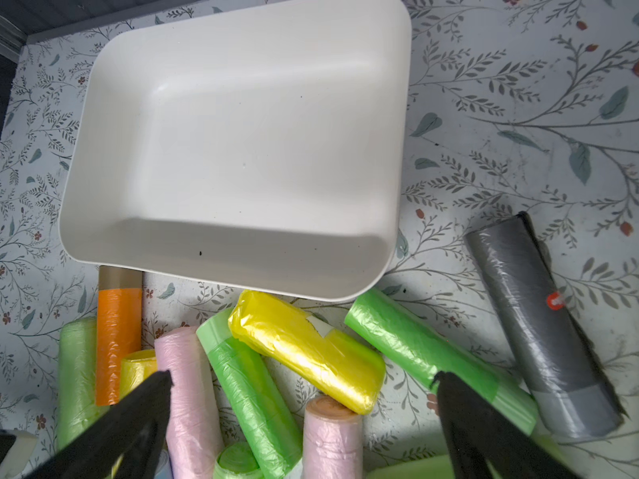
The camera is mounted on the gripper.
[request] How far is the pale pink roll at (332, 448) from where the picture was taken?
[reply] 21.9 cm
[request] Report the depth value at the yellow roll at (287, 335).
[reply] 24.2 cm
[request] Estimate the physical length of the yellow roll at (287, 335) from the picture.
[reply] 14.2 cm
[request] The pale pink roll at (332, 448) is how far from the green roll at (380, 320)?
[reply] 10.3 cm
